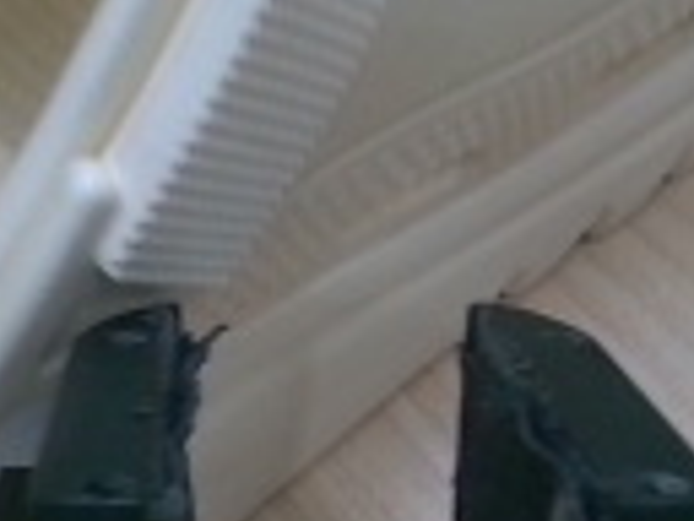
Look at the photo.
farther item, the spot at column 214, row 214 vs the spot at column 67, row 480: The spot at column 214, row 214
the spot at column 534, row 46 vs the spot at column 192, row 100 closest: The spot at column 192, row 100
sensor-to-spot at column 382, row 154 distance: 0.123 meters
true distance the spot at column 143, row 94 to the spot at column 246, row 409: 0.056 meters
